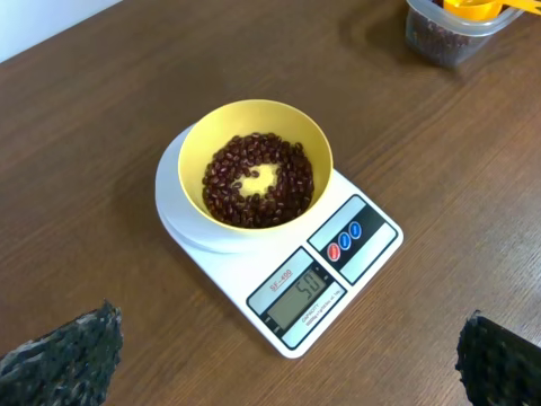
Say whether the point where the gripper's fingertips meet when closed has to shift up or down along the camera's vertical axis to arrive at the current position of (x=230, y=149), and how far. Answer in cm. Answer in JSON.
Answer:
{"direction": "up", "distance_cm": 8.2}

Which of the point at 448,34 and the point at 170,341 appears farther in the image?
the point at 448,34

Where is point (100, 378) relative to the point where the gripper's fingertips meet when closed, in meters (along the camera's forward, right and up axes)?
(-0.006, -0.046, -0.008)

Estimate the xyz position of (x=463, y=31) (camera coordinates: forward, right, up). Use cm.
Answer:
(36.7, 20.2, 18.0)

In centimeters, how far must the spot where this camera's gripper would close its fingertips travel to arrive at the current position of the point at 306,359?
22.6

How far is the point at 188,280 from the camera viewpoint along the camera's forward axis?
1.091ft

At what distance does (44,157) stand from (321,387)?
35.5 cm

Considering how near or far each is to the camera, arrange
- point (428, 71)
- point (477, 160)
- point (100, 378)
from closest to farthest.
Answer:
1. point (100, 378)
2. point (477, 160)
3. point (428, 71)

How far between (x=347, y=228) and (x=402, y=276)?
6.8 cm

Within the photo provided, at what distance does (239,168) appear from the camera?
32.8cm

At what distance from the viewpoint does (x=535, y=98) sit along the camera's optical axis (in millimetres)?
413

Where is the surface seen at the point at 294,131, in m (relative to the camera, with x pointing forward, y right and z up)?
(0.318, 0.022, 0.062)

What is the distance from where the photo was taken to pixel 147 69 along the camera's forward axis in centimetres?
44.9

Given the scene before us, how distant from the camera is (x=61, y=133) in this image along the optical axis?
411mm

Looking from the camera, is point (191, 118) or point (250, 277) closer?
point (250, 277)

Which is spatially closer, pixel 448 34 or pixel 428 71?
pixel 448 34

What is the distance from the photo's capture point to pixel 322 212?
1.091ft

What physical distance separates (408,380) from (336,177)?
0.186 meters

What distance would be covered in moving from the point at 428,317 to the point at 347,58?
0.315m

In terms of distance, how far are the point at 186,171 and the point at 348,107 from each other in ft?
0.698

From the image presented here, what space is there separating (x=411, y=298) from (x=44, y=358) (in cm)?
30.3

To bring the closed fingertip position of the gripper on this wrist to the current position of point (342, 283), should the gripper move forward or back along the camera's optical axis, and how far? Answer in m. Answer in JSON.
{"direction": "forward", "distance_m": 0.215}

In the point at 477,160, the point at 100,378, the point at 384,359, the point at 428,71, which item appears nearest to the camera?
the point at 100,378

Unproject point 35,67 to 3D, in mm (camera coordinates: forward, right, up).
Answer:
(456, -281, 163)

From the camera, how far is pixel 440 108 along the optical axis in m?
0.410

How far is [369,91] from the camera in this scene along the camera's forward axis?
1.388 feet

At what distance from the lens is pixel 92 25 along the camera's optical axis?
0.488 meters
